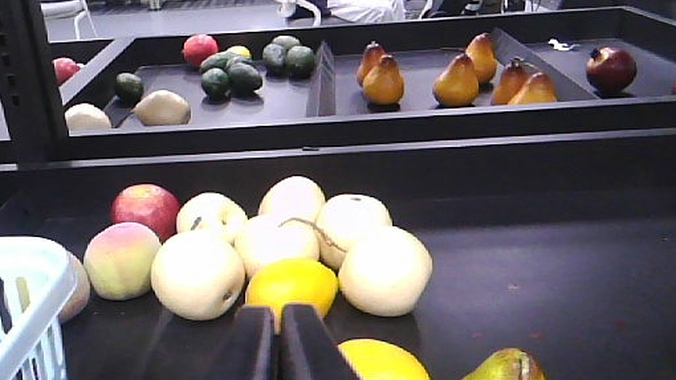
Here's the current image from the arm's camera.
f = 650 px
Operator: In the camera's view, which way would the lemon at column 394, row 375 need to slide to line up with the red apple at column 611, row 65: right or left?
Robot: Right.
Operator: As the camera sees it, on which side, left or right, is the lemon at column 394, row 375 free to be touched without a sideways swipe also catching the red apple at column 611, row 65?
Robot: Left.
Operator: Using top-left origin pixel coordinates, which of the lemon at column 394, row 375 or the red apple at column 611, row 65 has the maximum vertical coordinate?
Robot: The lemon.
